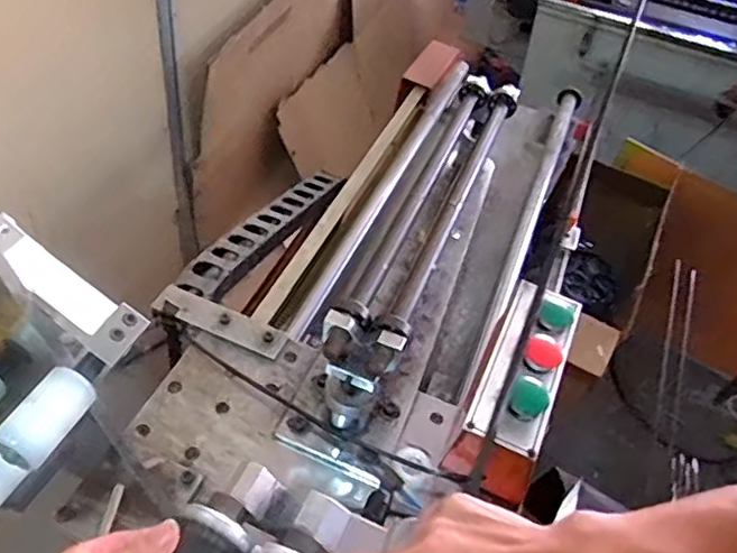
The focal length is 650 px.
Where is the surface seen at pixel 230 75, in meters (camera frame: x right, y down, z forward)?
(-0.338, -0.491, 1.564)

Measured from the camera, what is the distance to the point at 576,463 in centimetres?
154.3

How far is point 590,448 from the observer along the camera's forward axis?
5.064ft

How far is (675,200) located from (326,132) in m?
1.08

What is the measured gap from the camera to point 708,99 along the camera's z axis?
1.91 metres

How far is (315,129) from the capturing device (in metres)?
2.08

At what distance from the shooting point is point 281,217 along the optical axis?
0.99m

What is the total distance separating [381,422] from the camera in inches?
27.19

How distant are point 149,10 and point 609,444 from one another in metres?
1.38

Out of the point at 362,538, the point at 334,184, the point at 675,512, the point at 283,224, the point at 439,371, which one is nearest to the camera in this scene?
the point at 675,512

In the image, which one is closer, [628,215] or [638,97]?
[628,215]

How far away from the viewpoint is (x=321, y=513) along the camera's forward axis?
18.76 inches

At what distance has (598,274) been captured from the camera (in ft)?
5.64

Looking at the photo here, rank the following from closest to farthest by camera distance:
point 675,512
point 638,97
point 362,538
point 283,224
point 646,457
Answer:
point 675,512
point 362,538
point 283,224
point 646,457
point 638,97

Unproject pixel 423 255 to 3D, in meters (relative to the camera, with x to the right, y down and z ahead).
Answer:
(0.070, -0.028, 0.840)

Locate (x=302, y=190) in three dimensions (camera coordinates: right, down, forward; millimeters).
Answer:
(-113, -146, 1093)

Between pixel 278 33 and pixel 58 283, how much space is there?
157.7 cm

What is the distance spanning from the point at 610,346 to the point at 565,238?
376 mm

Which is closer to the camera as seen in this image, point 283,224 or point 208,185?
point 283,224

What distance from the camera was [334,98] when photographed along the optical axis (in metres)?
2.10

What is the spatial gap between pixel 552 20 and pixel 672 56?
37.3 cm

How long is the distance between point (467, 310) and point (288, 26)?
1.25m
